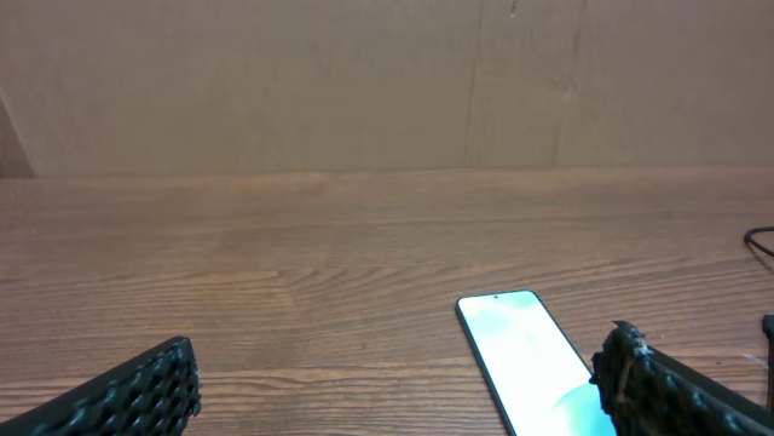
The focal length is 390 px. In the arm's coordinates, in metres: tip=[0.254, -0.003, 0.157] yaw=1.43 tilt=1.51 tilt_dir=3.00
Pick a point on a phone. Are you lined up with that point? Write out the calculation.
Phone: at (530, 362)
Where the gripper would land if lowered straight down: below the picture
Gap right in the picture ≈ 0.107 m
Gap up in the picture ≈ 0.129 m
Picture right, in the arm's axes = (cos(yaw), sin(yaw)) = (cos(1.43), sin(1.43)) = (0.140, 0.990)
Picture up, in the arm's axes = (-sin(yaw), cos(yaw)) = (-0.990, 0.140)
Move = gap right × picture right + gap up × picture up = 0.107 × (0.140, 0.990) + 0.129 × (-0.990, 0.140) = (-0.113, 0.124) m
New position = tip + move = (0.254, -0.003) + (-0.113, 0.124) = (0.141, 0.121) m
Length of the move = √((-0.113)² + 0.124²) = 0.168 m
Lined up (within 0.02 m)? 0.168 ≥ 0.02, so no
